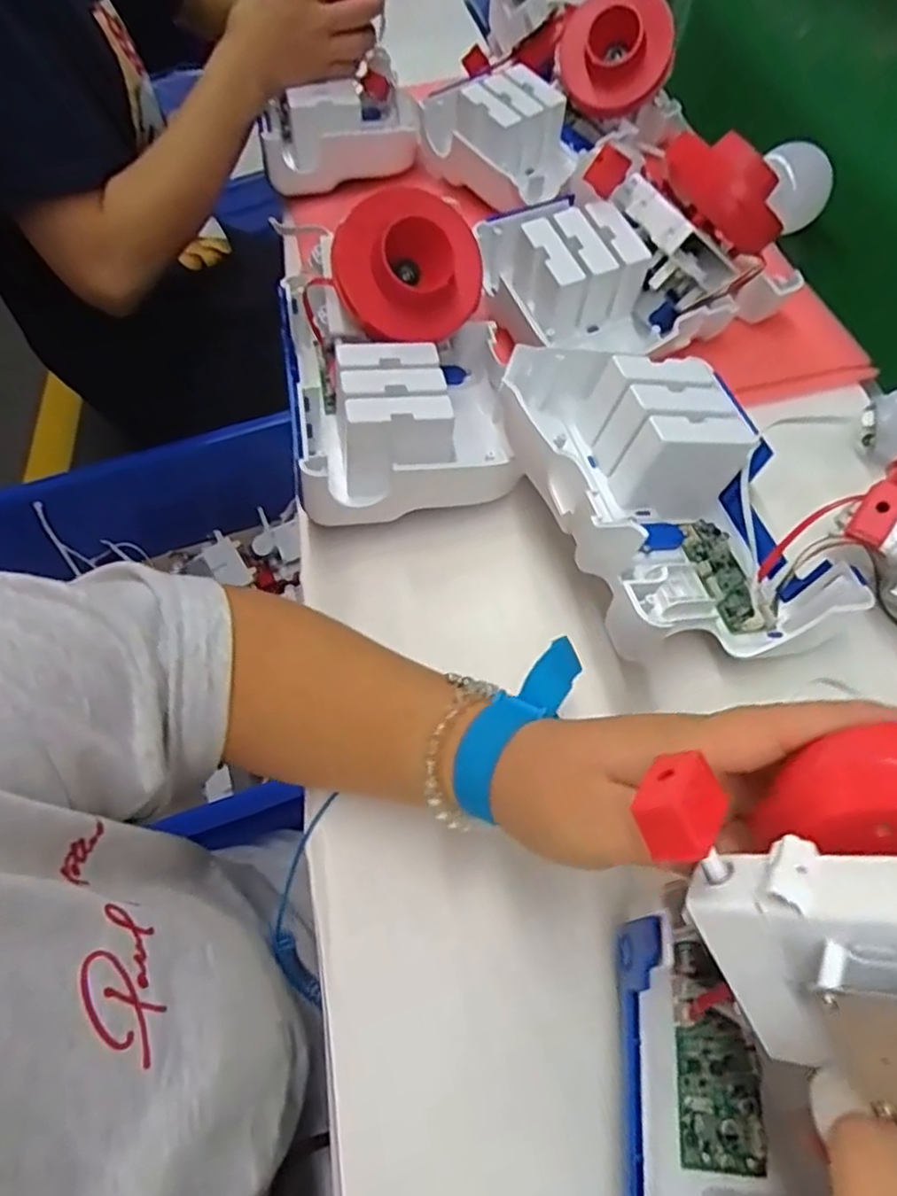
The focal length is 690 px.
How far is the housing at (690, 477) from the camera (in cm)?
36.1
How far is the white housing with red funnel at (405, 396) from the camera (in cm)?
41.0
